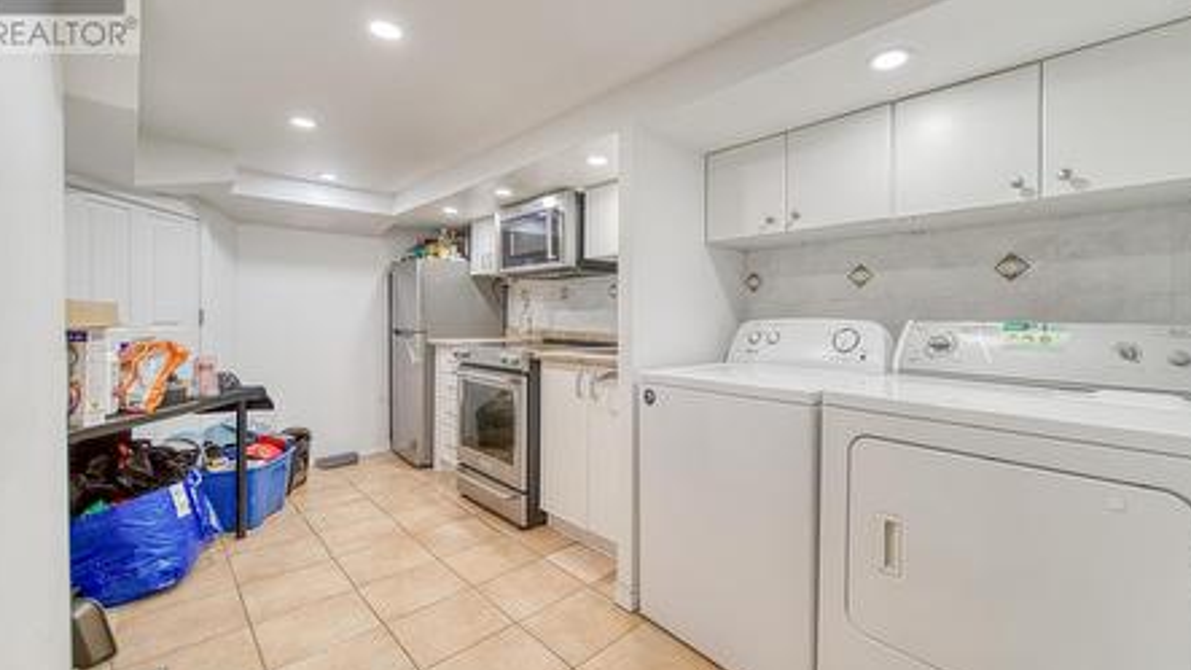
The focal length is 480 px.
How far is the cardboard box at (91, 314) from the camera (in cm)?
168.4
